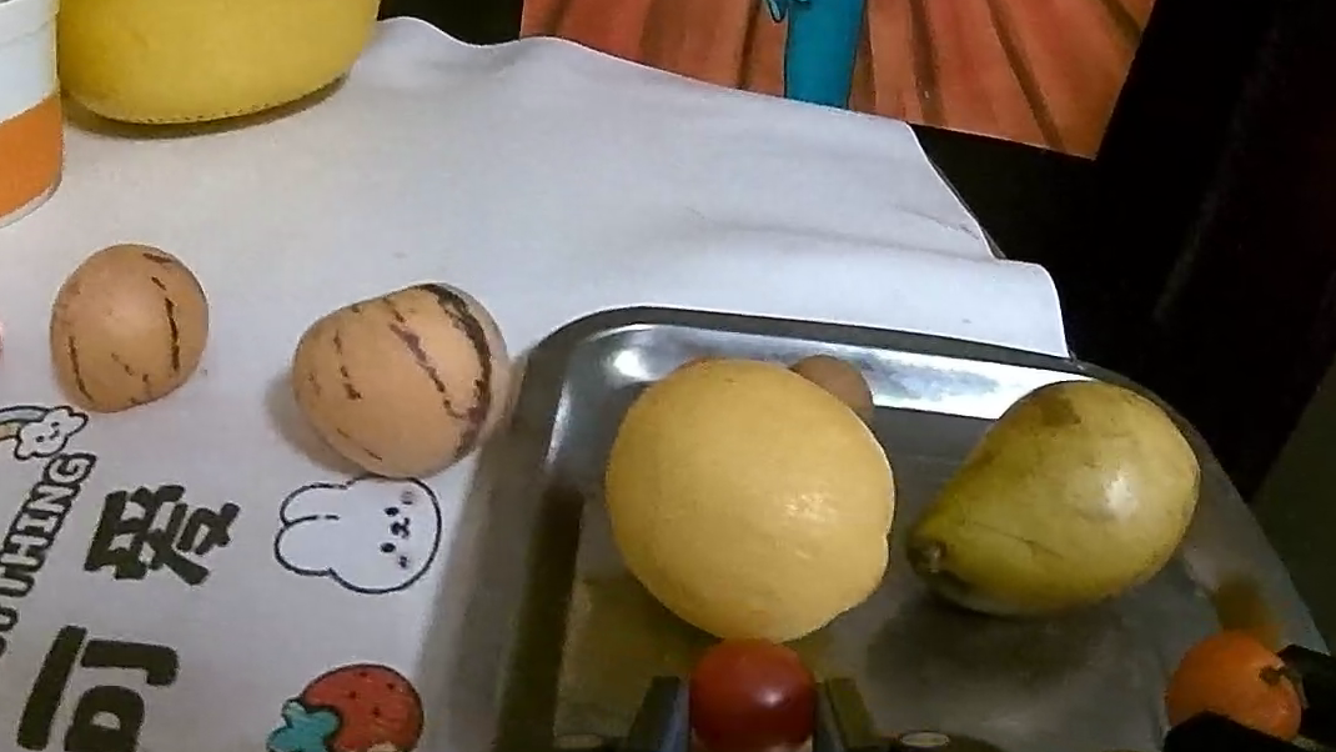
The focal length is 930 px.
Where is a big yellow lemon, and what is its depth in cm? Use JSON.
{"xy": [749, 497], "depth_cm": 16.8}
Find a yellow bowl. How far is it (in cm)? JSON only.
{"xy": [224, 13], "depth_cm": 30.3}
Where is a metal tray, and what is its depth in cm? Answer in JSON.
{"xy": [545, 472], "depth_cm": 21.5}
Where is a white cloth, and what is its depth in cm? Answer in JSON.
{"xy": [618, 199], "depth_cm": 36.7}
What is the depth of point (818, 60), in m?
0.782
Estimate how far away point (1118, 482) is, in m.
0.191
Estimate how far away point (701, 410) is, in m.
0.176
